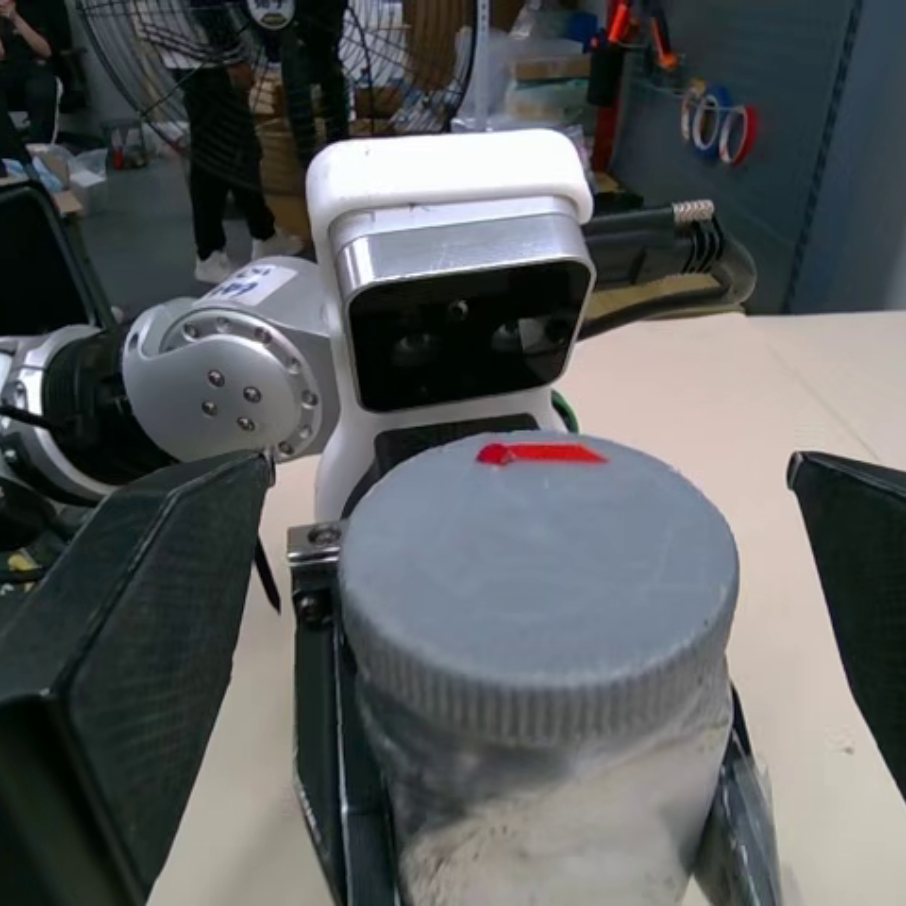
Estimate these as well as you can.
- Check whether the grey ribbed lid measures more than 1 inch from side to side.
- Yes.
